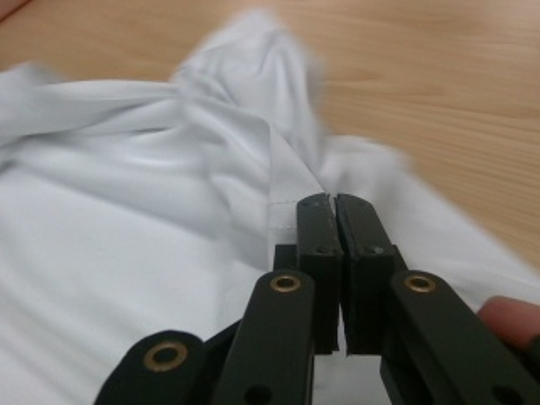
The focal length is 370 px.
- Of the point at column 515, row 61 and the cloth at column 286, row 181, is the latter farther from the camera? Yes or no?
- No.
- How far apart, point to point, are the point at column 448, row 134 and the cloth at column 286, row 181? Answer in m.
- Roughly 0.087 m in a straight line.
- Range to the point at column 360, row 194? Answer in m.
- That's 0.155 m.
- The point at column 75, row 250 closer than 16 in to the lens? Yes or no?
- Yes.
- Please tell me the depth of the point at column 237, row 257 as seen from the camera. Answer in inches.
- Depth: 5.7 in.
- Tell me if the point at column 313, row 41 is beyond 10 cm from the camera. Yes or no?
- Yes.
